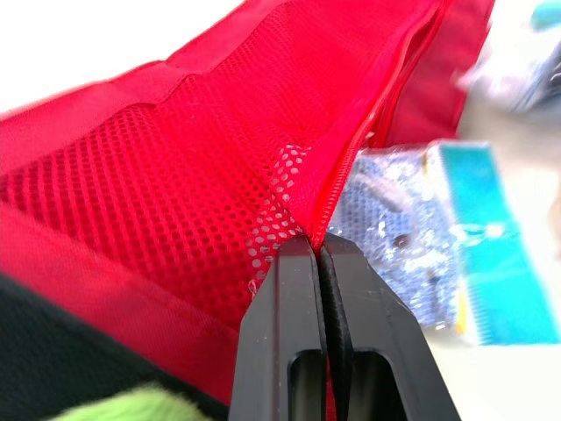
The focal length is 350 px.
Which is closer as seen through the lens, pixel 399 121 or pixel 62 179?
pixel 62 179

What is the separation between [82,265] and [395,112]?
0.490 ft

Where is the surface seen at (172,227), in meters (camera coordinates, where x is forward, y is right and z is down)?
(0.103, -0.033, 0.005)

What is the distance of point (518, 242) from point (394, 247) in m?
0.061

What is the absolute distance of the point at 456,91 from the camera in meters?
0.191

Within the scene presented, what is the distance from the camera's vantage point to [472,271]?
13.2 centimetres

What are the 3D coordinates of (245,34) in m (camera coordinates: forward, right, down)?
(0.174, -0.018, -0.089)

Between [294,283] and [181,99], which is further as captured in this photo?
[181,99]

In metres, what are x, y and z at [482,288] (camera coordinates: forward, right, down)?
(0.128, 0.076, 0.029)

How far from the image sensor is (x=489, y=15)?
0.247 m

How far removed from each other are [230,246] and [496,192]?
121mm

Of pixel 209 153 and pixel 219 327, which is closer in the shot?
pixel 219 327

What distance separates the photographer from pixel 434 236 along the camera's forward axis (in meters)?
0.129

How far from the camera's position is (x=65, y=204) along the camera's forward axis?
101mm

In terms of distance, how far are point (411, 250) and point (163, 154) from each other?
0.311 feet

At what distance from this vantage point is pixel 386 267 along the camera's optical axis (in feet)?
0.396

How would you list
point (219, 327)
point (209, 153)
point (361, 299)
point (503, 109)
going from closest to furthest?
point (361, 299), point (219, 327), point (209, 153), point (503, 109)

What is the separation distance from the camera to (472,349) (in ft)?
0.388

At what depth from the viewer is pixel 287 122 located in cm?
14.0

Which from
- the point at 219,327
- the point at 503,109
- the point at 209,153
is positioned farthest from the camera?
the point at 503,109

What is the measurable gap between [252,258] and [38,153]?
80 mm

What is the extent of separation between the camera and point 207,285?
9.5 centimetres
